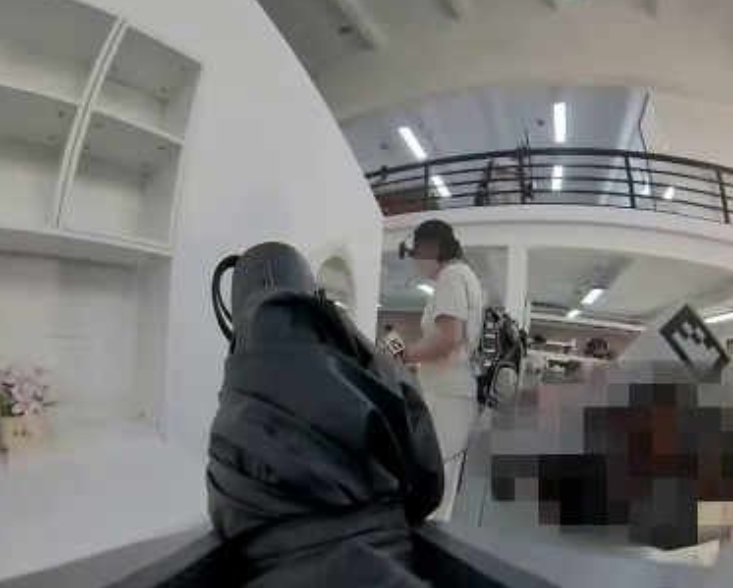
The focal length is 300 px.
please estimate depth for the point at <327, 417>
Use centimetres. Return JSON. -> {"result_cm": 8.3}
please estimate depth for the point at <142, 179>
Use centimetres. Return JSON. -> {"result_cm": 81.4}
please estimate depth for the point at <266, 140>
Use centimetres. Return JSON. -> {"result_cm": 133.1}
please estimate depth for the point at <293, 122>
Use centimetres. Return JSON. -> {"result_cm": 151.7}
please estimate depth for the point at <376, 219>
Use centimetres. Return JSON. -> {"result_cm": 236.3}
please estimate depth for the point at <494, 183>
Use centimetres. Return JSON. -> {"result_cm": 422.7}
